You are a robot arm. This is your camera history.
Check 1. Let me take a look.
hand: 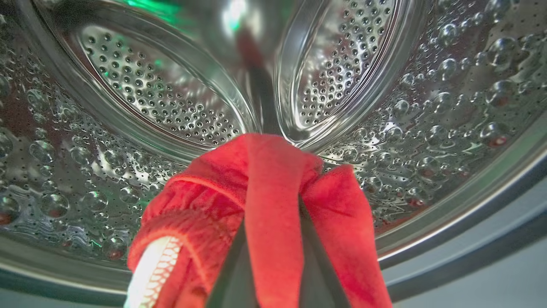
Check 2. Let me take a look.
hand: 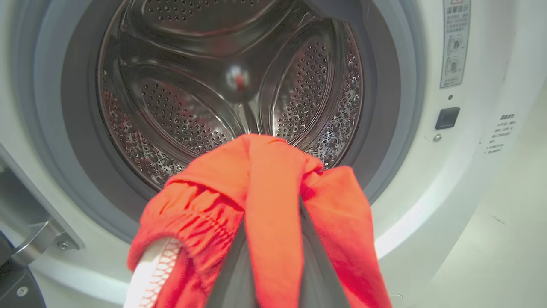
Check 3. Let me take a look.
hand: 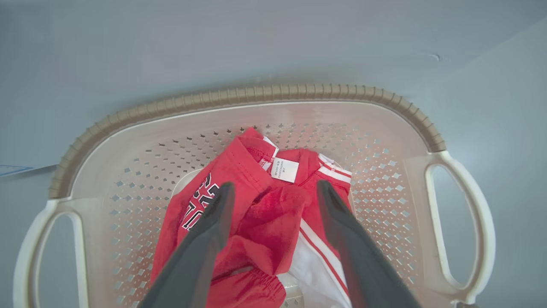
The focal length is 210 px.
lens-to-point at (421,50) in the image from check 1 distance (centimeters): 27.4
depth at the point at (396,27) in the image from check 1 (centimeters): 28.5
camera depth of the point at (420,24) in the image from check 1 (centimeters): 26.5
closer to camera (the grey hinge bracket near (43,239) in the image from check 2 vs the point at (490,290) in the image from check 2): grey hinge bracket near (43,239) in the image from check 2
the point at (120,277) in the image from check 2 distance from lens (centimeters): 22.8
